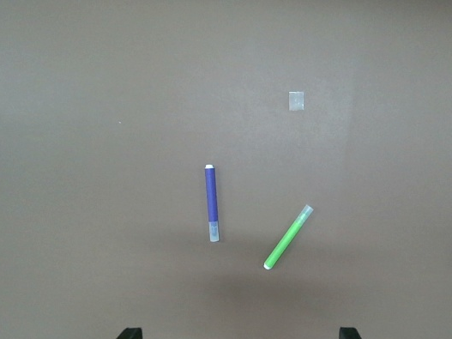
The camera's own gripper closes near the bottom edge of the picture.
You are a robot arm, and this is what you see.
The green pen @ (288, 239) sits 40.6 centimeters from the gripper's fingertips.
